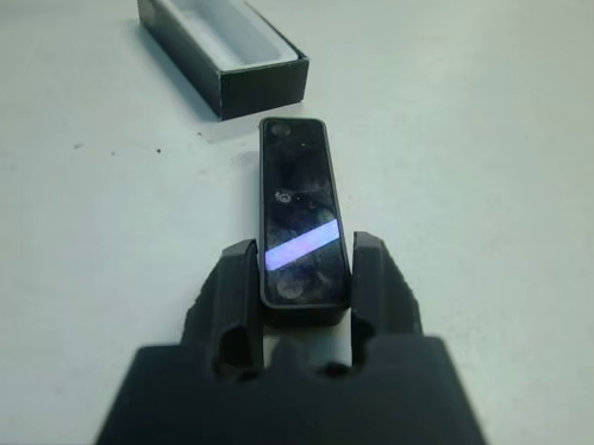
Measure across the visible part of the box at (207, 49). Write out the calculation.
Real span ≈ 5.1 cm
Edges: (182, 70), (255, 11)
Apparent span = √((255 - 182)² + (70 - 11)²) = 94 px
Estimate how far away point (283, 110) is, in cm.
18.0
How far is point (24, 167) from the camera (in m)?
0.135
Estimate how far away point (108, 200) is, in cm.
13.1
